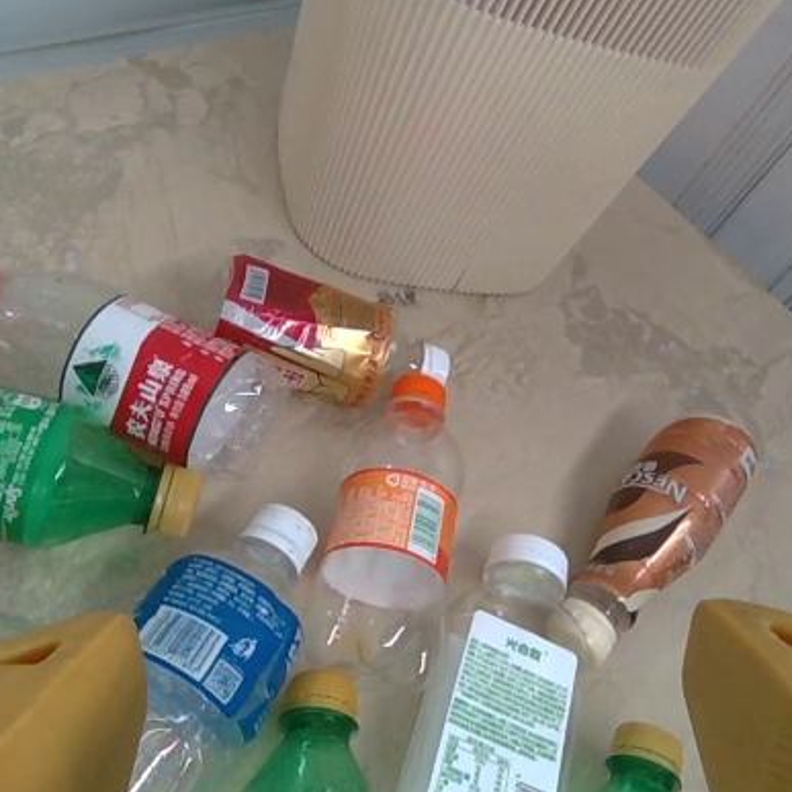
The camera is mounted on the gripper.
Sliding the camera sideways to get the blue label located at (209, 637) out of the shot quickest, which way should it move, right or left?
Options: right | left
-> right
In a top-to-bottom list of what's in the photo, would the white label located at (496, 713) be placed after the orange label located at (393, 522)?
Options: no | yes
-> yes
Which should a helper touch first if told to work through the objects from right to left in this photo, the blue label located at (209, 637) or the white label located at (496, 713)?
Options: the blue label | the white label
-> the white label
